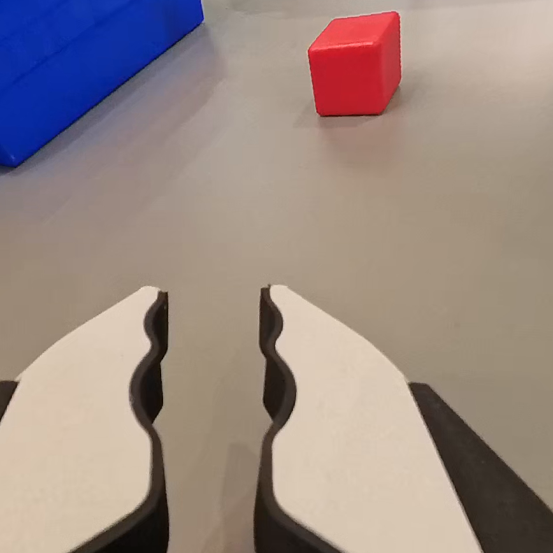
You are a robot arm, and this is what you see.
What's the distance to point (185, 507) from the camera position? I'd estimate 16.0cm.
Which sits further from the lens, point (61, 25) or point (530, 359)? That would be point (61, 25).
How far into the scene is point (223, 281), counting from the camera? Estimated at 24.1cm.
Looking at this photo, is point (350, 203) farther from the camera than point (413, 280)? Yep
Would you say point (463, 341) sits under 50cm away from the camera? Yep
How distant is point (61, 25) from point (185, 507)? approx 37.8cm
